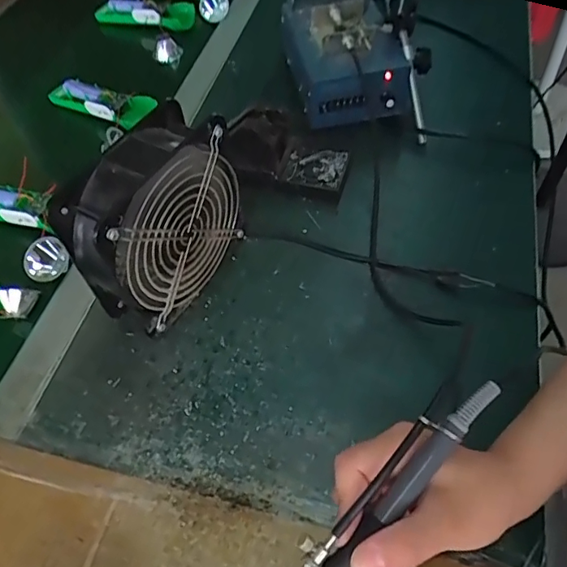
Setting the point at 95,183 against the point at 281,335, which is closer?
the point at 95,183

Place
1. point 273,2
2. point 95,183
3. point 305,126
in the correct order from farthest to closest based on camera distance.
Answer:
point 305,126, point 273,2, point 95,183

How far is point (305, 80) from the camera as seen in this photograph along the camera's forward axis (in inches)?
19.19

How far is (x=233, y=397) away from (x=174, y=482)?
0.077 m

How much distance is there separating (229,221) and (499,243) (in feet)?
0.966

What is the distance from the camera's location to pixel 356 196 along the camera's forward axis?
507mm

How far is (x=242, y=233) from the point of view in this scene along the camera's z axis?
1.578 feet

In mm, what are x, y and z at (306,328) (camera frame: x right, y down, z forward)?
(20, 39, 443)

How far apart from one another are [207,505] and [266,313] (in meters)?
0.162

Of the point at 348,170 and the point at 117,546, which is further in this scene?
the point at 348,170

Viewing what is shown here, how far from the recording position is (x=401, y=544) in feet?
0.854

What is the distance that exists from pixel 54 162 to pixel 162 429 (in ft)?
2.121

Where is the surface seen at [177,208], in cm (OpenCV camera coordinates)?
(-8.0, -5.6, 38.9)

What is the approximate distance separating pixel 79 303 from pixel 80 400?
0.281 feet

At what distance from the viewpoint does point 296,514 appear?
36.1 cm

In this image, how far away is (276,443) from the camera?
0.393m

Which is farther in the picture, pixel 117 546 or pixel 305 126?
pixel 305 126

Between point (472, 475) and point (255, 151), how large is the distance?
0.329 meters

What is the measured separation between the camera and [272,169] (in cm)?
49.4

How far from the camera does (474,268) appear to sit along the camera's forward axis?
582 millimetres

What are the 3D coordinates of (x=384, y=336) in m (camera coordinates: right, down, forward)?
(0.085, 0.045, 0.436)

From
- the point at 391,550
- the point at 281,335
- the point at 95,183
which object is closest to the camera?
the point at 391,550

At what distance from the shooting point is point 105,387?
421mm
